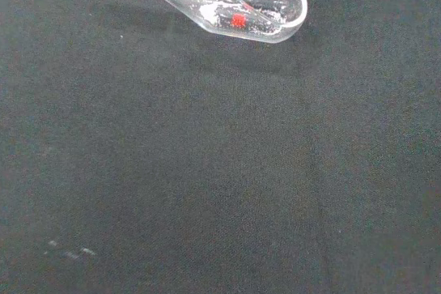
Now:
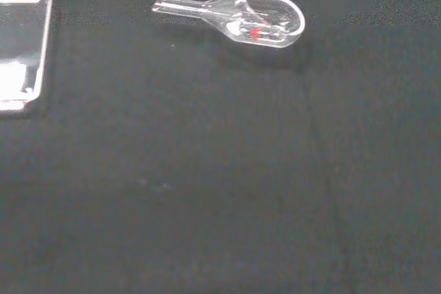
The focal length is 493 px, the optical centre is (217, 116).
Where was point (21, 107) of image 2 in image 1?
out of view
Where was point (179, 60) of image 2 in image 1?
[128, 57]
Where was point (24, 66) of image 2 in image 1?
out of view
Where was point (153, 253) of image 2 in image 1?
out of view
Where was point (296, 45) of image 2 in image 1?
[297, 41]
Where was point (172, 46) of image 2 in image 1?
[121, 37]
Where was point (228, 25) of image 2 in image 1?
[200, 9]
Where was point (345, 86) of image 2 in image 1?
[361, 101]
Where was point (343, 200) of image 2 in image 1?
[347, 280]
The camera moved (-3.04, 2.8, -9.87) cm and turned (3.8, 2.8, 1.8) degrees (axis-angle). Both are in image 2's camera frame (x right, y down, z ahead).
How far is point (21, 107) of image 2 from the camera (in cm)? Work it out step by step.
In image 1: out of view, so can't triangulate
Estimated depth ≈ 31.4 cm
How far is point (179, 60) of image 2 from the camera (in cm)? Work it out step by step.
In image 1: (128, 57)
Lens distortion: small
With the camera's turn undone = (128, 57) rotated by (-3.8, -2.8, -1.8) degrees = (102, 93)
Parallax in x = 102 - 179 = -77 px
Pixels from centre = 102 - 217 = -115 px
Depth = (focal length · move right - pixels from centre · move ahead) / parallax = (493 · (-3.04) - (-115) · (-9.87)) / (-77) = (-1498.72 - 1135.05) / (-77) = -2633.77 / (-77) = 34.2 cm
